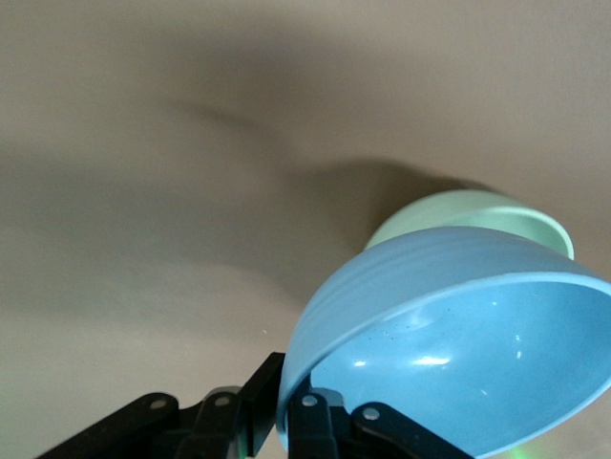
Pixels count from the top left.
far object the surface at (200,244) vs the surface at (86,340): surface at (86,340)
estimated depth of the green bowl near (496,215) (inches): 8.7
the surface at (86,340) ↔ the green bowl near (496,215) distance (inches): 12.3
distant one of the surface at (508,190), the surface at (478,76): surface at (508,190)
